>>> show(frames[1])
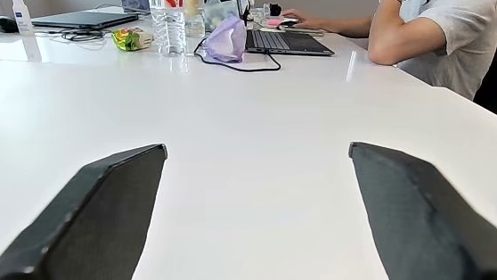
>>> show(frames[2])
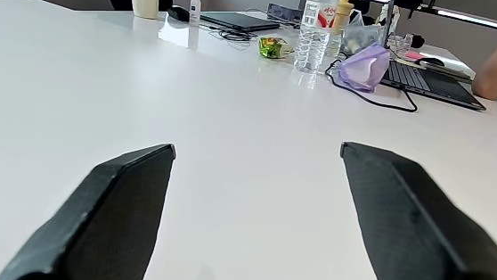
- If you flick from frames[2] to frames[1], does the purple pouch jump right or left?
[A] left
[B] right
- A
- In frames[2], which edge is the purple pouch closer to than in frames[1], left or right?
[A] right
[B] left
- A
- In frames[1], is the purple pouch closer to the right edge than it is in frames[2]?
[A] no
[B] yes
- A
